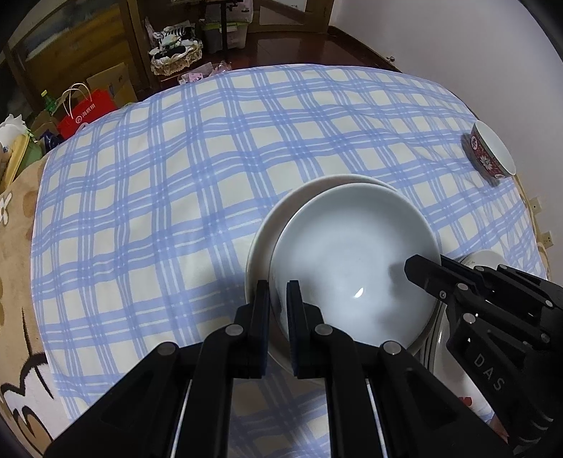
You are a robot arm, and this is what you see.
Tell me whether pixel (321, 362) is closer to the camera than pixel (214, 101). Yes or no?
Answer:
Yes
Tell me whether pixel (262, 364) is closer to the camera than pixel (268, 49). Yes or no?
Answer:
Yes
Tell me whether pixel (285, 46) is closer to the camera than pixel (334, 360). Yes or no?
Answer:
No
How far into the scene is pixel (312, 332), counting from the camera in centimetres? Tell me briefly.
Answer:
Close to 7.7cm.
